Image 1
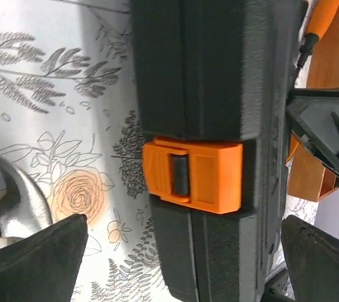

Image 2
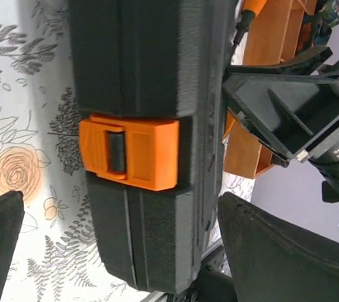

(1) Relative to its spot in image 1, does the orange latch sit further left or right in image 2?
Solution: Left
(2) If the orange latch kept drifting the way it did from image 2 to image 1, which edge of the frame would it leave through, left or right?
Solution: Right
